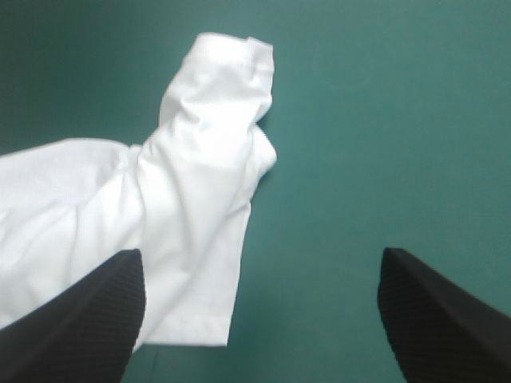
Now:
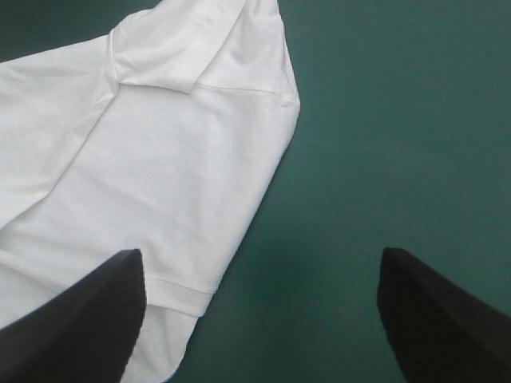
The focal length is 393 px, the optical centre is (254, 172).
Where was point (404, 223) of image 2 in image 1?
hidden
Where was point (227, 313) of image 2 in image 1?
out of view
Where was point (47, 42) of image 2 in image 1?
[82, 131]
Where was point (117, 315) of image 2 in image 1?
on the gripper
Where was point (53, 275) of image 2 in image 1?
out of view
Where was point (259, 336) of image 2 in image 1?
out of view
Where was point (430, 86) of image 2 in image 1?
[456, 230]
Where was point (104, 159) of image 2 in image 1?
hidden
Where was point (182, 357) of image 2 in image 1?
out of view
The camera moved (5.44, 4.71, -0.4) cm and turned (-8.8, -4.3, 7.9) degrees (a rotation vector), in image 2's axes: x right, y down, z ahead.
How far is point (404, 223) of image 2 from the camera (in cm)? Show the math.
Same point in image 1: hidden, so can't triangulate
Depth by eye ≈ 33.0 cm
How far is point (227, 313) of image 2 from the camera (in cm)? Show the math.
Same point in image 1: out of view, so can't triangulate
Depth by eye ≈ 32.2 cm
